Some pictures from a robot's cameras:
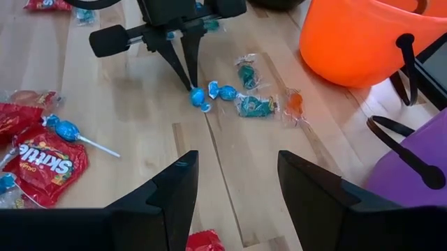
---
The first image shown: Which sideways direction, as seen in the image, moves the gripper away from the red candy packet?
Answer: right
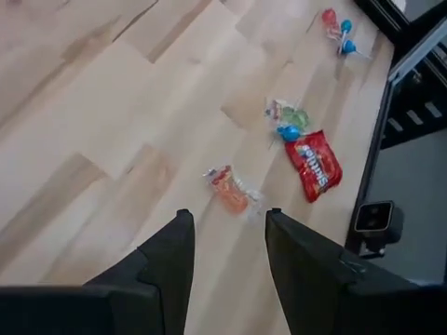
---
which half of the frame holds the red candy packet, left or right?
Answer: right
